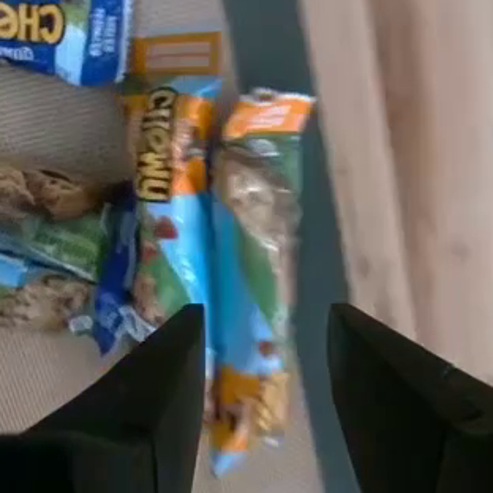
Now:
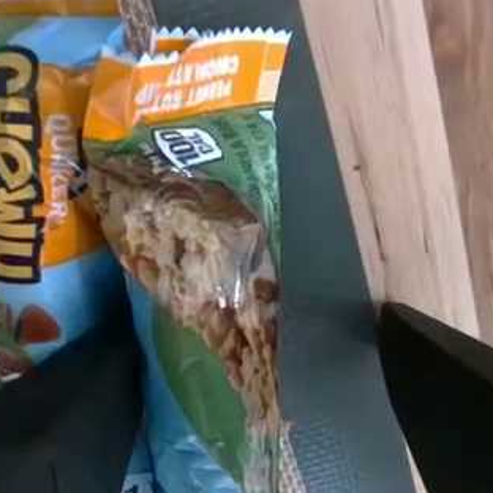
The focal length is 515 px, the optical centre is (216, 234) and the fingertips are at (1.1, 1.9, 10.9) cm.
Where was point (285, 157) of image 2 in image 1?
[302, 162]
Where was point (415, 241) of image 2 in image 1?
[369, 214]
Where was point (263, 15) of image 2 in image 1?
[297, 84]
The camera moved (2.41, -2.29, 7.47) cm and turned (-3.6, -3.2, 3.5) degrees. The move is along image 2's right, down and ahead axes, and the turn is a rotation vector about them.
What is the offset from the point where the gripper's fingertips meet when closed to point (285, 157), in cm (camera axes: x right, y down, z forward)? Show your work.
Same point in image 1: (302, 162)
Lens distortion: small
Without the rotation = (302, 162) rotated by (3.6, 3.2, -3.5) degrees = (327, 122)
Parallax in x = 327 − 285 = 42 px
Pixels from centre = 327 − 216 = 111 px
Depth = (focal length × move right − pixels from centre × move ahead) / parallax = (515 × 2.41 − 111 × 7.47) / 42 = (1241.15 − 829.17) / 42 = 411.98 / 42 = 9.8 cm
Right of the camera = (x − centre x) × depth / focal length = (285 − 216) × 9.8 / 515 = 1.3 cm
Down from the camera = (y − centre y) × depth / focal length = (157 − 234) × 9.8 / 515 = -1.5 cm
From the fingertips = (right, down, depth) − fingertips = (1.3, -1.5, 9.8) − (1.1, 1.9, 10.9) = (0.2, -3.4, -1.1) cm
Between the fingers? no
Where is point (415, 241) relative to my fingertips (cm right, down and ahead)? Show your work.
Same point in image 1: (369, 214)
Lens distortion: small
Without the rotation = (369, 214) rotated by (3.6, 3.2, -3.5) degrees = (399, 170)
Parallax in y = 170 − 241 = -71 px
Pixels from centre = 170 − 234 = -64 px
Depth = (focal length × move down − pixels from centre × move ahead) / parallax = (515 × (-2.29) − (-64) × 7.47) / (-71) = (-1179.35 − (-478.08)) / (-71) = -701.27 / (-71) = 9.9 cm
Right of the camera = (x − centre x) × depth / focal length = (415 − 216) × 9.9 / 515 = 3.8 cm
Down from the camera = (y − centre y) × depth / focal length = (241 − 234) × 9.9 / 515 = 0.1 cm
From the fingertips = (right, down, depth) − fingertips = (3.8, 0.1, 9.9) − (1.1, 1.9, 10.9) = (2.7, -1.8, -1.0) cm
Between the fingers? no
